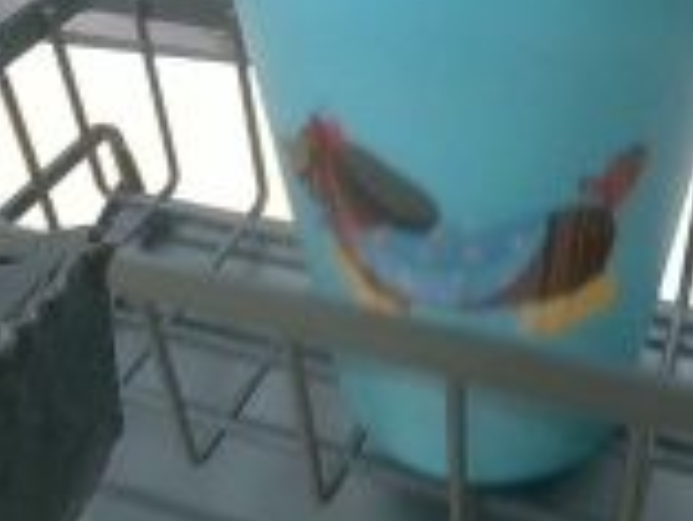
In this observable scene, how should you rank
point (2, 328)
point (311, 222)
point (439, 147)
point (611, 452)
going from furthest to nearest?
point (611, 452) → point (311, 222) → point (439, 147) → point (2, 328)

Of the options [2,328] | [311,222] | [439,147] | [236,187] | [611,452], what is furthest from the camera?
[236,187]

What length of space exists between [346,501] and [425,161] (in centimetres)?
10.7

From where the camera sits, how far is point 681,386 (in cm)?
12.2

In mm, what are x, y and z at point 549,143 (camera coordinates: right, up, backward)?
(26, 15, -122)

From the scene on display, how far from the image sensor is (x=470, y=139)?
0.402ft

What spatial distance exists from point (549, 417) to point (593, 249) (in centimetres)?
3.9

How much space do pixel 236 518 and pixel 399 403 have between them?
0.210 feet

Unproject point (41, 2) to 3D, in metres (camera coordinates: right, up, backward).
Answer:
(-0.072, 0.061, -0.227)

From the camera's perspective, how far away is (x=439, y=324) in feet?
0.441

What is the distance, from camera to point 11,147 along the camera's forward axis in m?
0.372

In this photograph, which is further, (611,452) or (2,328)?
(611,452)

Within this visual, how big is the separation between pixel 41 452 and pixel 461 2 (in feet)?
0.217

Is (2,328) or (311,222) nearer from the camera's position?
(2,328)

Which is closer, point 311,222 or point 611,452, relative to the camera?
point 311,222

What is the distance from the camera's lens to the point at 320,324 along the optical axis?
14.2 cm

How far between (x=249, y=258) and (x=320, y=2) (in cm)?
13.8

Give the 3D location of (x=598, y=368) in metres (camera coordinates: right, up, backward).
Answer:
(0.033, -0.014, -0.126)

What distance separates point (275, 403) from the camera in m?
0.227

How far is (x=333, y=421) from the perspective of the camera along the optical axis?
22.2 centimetres

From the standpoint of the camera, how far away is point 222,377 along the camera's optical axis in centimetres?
23.3

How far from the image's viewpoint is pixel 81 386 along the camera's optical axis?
0.084 meters
